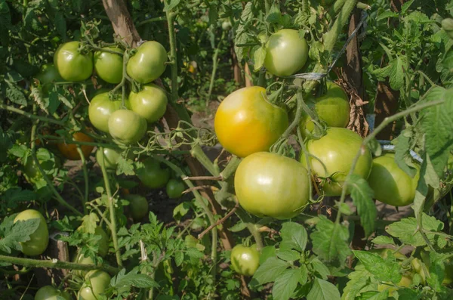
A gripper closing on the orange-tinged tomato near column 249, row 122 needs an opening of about 8.2 centimetres.
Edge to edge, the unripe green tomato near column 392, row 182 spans 6.4 centimetres.
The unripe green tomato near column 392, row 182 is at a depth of 70.5 centimetres.
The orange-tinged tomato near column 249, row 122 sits 69.5 centimetres from the camera.
